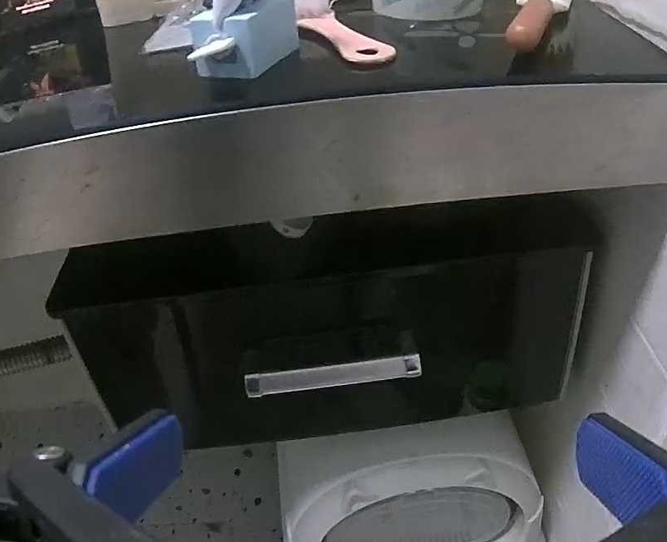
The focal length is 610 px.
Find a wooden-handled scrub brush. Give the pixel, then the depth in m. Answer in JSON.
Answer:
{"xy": [538, 6], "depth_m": 0.334}

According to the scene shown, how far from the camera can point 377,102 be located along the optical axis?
297mm

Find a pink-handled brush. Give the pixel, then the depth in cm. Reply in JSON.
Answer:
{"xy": [349, 44], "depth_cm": 34.5}

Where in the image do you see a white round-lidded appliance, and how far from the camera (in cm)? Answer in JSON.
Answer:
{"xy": [410, 516], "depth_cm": 65.3}

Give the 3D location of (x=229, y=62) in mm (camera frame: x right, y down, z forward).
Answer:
(-59, -115, 322)

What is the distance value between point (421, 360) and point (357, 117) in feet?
0.907

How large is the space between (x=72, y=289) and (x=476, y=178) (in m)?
0.357

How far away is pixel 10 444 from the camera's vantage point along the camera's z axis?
108.3cm

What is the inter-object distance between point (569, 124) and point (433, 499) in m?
0.462

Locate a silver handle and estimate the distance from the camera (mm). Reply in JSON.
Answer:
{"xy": [332, 377], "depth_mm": 494}

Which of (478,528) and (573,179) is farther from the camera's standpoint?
(478,528)

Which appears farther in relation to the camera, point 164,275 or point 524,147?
point 164,275

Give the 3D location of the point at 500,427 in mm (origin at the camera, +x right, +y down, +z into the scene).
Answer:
(185, 176, 651)

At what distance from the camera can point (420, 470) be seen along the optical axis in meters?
0.603

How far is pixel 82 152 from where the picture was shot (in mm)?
302

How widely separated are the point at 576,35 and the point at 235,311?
1.059 feet

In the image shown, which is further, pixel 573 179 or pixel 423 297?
pixel 423 297

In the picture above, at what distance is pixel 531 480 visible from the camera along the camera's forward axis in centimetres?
63.4

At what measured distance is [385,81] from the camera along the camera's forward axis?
307 millimetres

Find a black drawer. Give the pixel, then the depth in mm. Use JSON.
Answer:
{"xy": [328, 327], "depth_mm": 491}

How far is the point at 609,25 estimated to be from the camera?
35.6 cm

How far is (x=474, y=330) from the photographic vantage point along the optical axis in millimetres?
504
